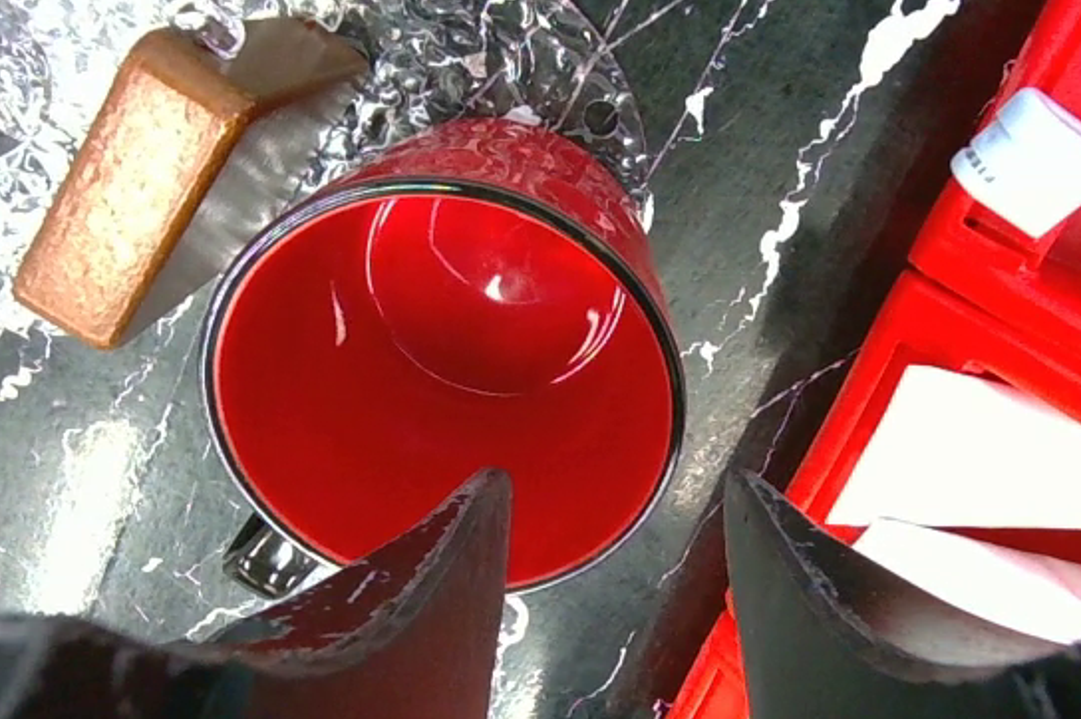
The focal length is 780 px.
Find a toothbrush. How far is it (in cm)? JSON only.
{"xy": [1040, 163], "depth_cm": 15.7}
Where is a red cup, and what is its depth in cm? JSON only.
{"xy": [452, 316], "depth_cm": 21.6}
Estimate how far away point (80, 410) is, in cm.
24.2
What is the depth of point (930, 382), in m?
0.184
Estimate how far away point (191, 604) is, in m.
0.281
